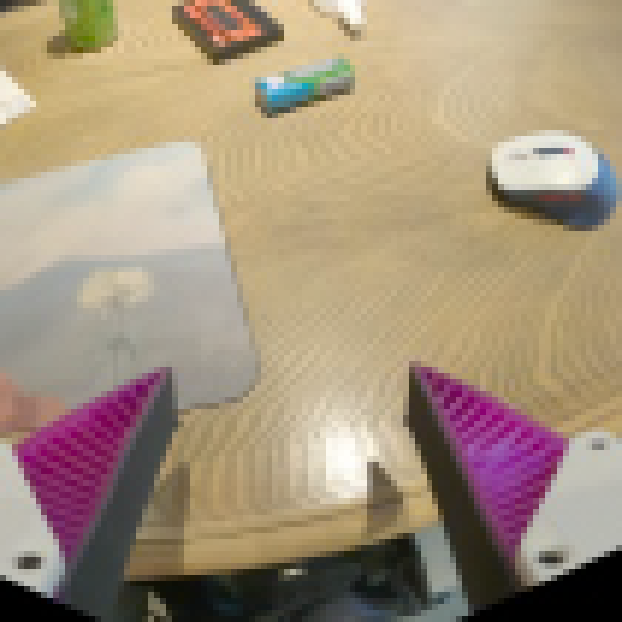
Next, the distance between the wooden counter at (328,198) and the translucent mat at (68,275). In cm, please. Answer: The distance is about 18.9 centimeters.
how far away is the translucent mat at (68,275) from the camera in this shot
In cm, please. Answer: Approximately 32.3 centimeters.
i need the depth for the mouse at (547,168)
In cm, please. Answer: About 33.2 centimeters from the camera.
What's the depth to the wooden counter at (328,198), in cm? Answer: That's 35.8 centimeters.
How far does the camera sit from the dark red booklet at (228,26), in cm? Answer: Close to 44.7 centimeters.
Tell me the distance from the viewpoint to point (459,32). In cm, please. Answer: It's about 46.8 centimeters away.
